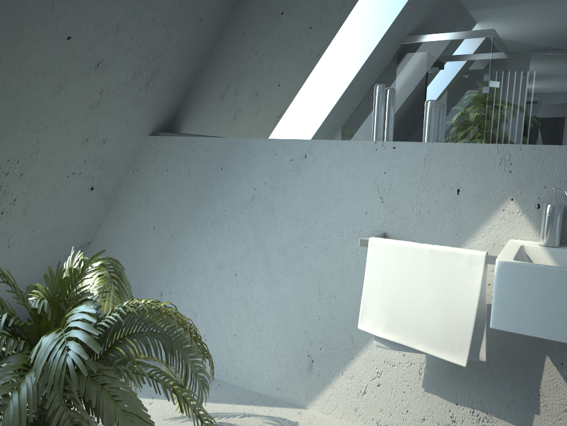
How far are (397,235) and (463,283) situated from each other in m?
0.37

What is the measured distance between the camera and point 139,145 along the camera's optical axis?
8.51 ft

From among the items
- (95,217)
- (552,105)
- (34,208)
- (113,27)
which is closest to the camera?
(552,105)

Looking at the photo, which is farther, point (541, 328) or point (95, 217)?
point (95, 217)

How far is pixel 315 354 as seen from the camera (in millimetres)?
2209

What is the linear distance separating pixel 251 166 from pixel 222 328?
0.83 meters

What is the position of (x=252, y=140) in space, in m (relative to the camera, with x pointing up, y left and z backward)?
(0.33, 0.14, -2.26)

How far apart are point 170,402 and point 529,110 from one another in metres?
1.96

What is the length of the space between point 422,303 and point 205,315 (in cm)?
121

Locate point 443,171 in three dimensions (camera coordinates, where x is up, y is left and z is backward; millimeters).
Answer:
(157, -599, -1843)

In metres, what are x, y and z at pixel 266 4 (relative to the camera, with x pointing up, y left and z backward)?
(0.97, 0.08, -2.28)

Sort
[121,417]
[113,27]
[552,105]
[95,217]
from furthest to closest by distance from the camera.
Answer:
[95,217], [113,27], [552,105], [121,417]

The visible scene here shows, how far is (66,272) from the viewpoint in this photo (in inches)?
61.9

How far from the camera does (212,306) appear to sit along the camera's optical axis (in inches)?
97.9

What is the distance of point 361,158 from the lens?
6.56ft

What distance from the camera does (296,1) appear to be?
7.23ft

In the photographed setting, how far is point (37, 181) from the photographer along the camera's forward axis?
225 centimetres

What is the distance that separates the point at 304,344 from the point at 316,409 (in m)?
0.30

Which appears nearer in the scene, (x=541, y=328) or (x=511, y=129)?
(x=541, y=328)

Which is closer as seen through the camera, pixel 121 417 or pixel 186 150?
pixel 121 417

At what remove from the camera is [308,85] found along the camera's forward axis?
7.28 feet

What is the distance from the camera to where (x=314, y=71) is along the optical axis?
2.20 m

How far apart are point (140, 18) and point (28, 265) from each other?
1476 millimetres
